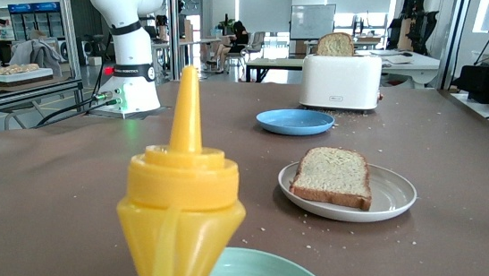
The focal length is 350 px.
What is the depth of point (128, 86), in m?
1.038
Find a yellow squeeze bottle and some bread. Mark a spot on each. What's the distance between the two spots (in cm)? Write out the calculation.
Yellow squeeze bottle: at (180, 211), depth: about 11.3 cm
Bread: at (333, 176), depth: about 54.2 cm
Difference across the image: about 20.9 cm
Depth difference = 54.2 - 11.3 = 42.9 cm
Straight-line distance = sqrt(difference across the image^2 + depth difference^2) = sqrt(20.9^2 + 42.9^2) = 47.7 cm
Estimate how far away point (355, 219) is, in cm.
45.1
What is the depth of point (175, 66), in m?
1.704
